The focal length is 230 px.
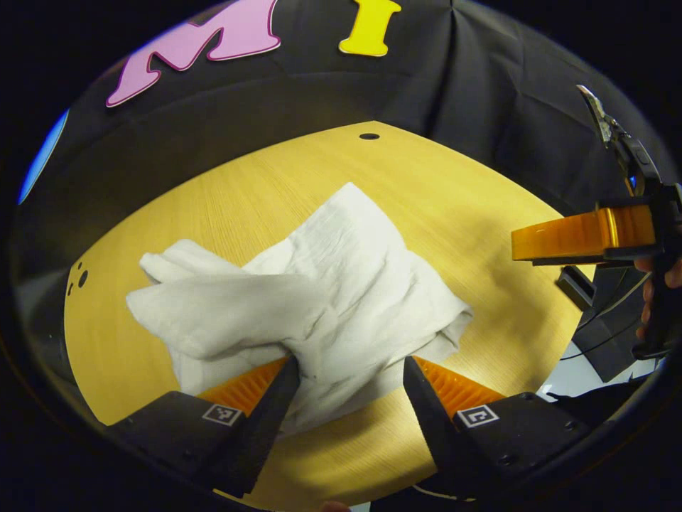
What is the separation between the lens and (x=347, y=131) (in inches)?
22.44

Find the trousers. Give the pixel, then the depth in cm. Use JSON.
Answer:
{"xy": [317, 305], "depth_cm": 17.2}

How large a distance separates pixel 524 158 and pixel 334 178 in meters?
0.626

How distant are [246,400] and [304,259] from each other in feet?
0.565

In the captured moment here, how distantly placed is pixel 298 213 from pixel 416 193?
0.628 ft

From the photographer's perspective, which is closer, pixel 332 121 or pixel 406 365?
pixel 406 365

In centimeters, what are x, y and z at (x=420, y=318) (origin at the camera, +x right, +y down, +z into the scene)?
(6.1, 5.5, 16.2)

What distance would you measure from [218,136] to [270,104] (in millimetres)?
143

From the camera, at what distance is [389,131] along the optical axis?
0.558m

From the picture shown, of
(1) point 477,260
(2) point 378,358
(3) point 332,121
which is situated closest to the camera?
(2) point 378,358

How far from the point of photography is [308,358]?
144 millimetres

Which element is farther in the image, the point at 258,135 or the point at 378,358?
the point at 258,135

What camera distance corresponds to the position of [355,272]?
195mm

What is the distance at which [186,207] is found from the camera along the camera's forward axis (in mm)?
374

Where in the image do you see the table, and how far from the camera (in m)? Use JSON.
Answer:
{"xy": [467, 192], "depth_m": 0.338}

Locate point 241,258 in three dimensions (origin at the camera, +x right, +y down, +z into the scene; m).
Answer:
(-0.126, 0.003, 0.270)

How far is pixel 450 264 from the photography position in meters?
0.243

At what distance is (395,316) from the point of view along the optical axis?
0.543 ft

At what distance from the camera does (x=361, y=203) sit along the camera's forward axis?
0.262 m
